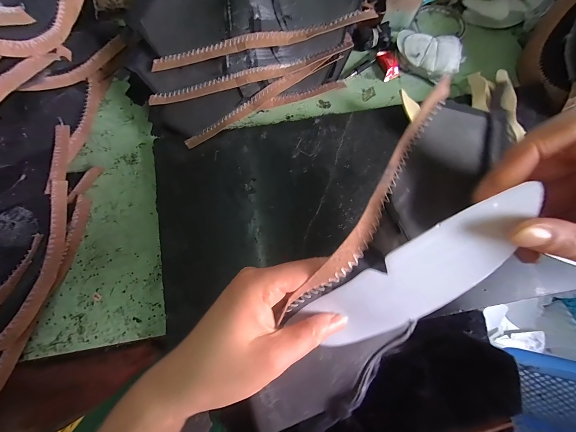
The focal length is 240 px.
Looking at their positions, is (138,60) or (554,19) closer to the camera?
(138,60)

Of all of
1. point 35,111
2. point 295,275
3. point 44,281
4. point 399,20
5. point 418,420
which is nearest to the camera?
point 295,275

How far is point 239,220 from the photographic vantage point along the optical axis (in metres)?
0.318

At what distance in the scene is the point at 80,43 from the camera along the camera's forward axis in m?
0.356

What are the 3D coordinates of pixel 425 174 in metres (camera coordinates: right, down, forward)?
(0.103, -0.031, 0.181)

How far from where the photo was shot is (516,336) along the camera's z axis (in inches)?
22.51

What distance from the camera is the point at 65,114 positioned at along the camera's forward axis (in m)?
0.351

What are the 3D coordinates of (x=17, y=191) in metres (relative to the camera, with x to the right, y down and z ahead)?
(-0.335, -0.031, 0.301)

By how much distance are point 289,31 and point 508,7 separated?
383mm

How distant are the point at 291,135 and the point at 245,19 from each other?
5.58 inches

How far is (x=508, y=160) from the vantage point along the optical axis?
139 mm

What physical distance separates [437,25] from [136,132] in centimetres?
53.8

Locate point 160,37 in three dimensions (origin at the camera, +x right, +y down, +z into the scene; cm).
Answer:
(-16.1, -22.5, 30.6)

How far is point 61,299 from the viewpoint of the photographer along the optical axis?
0.316m

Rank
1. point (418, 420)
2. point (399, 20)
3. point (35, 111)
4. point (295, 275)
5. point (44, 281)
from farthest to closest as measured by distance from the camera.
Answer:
point (399, 20)
point (35, 111)
point (44, 281)
point (418, 420)
point (295, 275)

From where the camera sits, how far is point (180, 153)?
33.5 centimetres

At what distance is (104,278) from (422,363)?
0.412 m

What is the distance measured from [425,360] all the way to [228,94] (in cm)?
41.3

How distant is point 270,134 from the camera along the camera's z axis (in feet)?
1.142

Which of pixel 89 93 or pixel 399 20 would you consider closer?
pixel 89 93

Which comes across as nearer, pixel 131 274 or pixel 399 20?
pixel 131 274

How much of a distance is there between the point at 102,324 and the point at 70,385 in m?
0.084

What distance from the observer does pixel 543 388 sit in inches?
19.72
